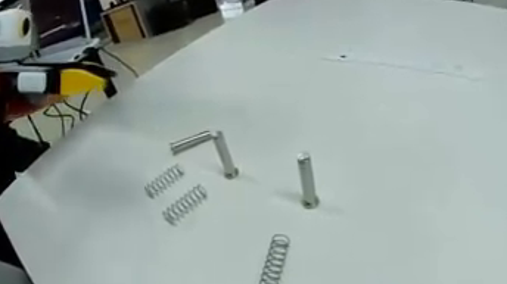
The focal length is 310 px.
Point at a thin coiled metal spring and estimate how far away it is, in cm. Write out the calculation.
Pixel: (154, 189)
Endpoints: (147, 194), (181, 168)
Apparent size = √((181 - 147)² + (194 - 168)²) = 43 px
Actual size ≈ 5.4 cm
Depth = focal length · actual size / apparent size = 310 · 5.4 / 43 = 38.9 cm
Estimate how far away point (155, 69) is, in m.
0.759
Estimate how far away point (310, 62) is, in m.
0.538
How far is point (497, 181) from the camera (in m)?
0.239
